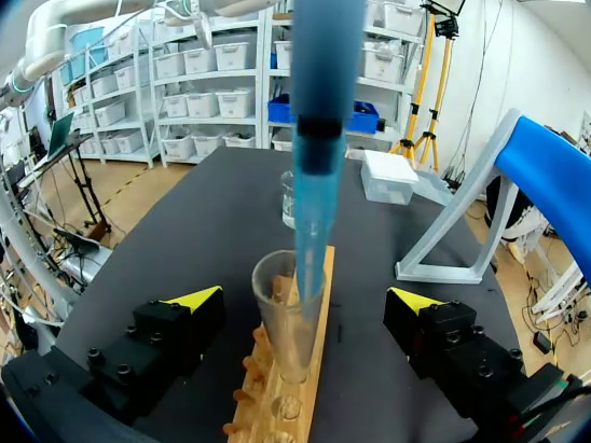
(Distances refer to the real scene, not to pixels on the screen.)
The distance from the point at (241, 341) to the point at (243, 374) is 4.2 cm.
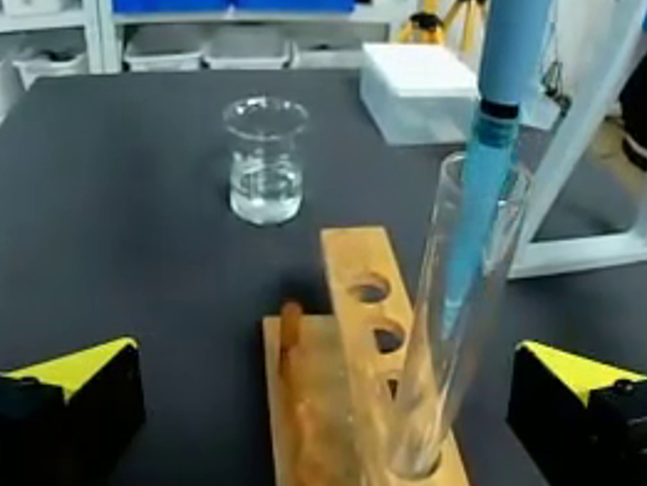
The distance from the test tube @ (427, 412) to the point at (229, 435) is 15.8 cm.
